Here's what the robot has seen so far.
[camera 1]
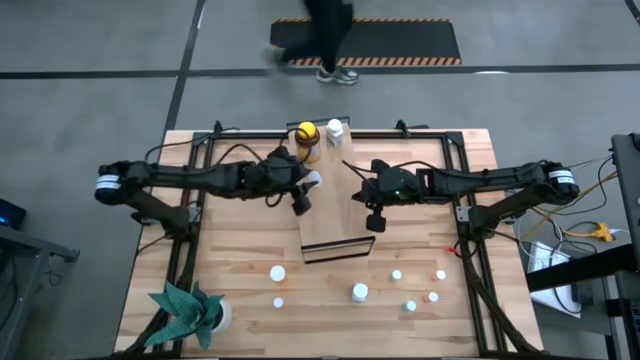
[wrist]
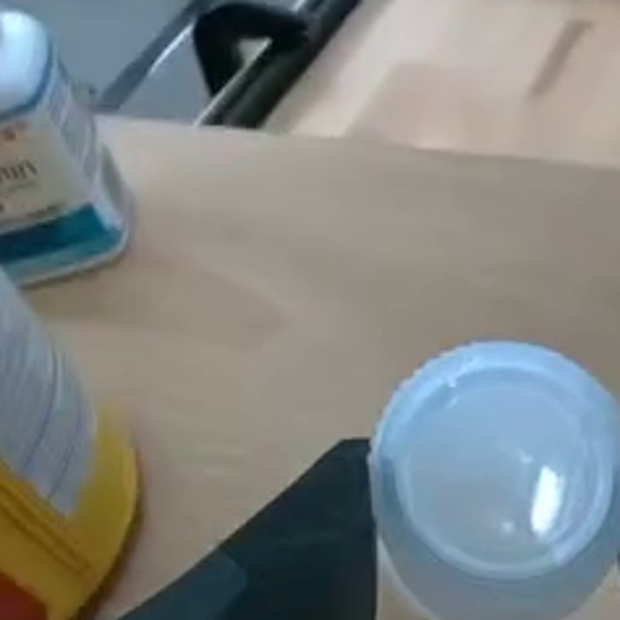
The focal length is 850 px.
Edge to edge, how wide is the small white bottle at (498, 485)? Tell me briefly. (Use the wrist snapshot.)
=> The span of the small white bottle at (498, 485) from edge to edge is 3.2cm.
